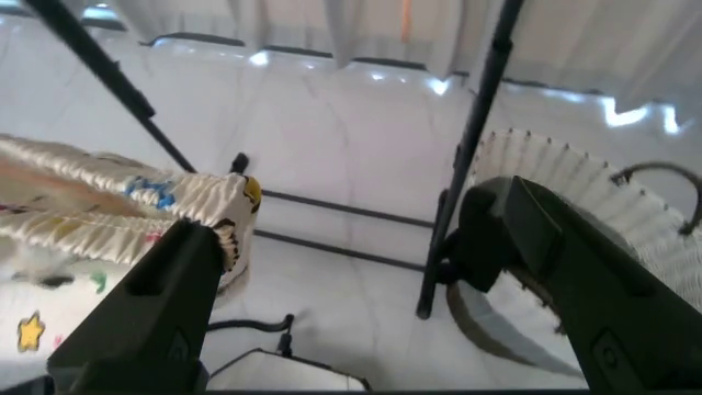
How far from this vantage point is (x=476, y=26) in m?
1.034

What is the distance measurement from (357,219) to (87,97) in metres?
1.237

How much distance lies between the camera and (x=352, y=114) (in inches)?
49.83

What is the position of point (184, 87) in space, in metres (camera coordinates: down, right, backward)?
(-0.436, -0.641, -1.397)

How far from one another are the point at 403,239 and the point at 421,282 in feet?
0.448

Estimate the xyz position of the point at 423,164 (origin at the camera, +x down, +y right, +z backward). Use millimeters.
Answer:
(-110, 250, -1161)

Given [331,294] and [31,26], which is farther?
[31,26]

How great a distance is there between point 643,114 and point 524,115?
1.180 ft

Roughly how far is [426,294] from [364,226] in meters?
0.272

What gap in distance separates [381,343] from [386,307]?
97 mm

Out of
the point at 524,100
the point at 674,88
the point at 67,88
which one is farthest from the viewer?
the point at 67,88

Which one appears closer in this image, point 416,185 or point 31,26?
point 416,185

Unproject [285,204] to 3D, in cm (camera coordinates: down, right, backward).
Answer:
(2.3, -20.0, -115.7)

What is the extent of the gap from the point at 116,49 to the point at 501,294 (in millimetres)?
1690

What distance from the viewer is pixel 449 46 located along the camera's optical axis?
108.7cm

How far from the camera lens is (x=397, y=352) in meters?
0.955

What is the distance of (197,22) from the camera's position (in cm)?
128.6

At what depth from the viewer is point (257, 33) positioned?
128.5 cm

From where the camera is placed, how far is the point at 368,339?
975mm

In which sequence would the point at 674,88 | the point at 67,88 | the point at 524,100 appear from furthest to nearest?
the point at 67,88 → the point at 524,100 → the point at 674,88

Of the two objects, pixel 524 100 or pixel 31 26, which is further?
pixel 31 26

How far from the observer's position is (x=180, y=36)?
4.536ft

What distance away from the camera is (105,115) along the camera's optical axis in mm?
1390
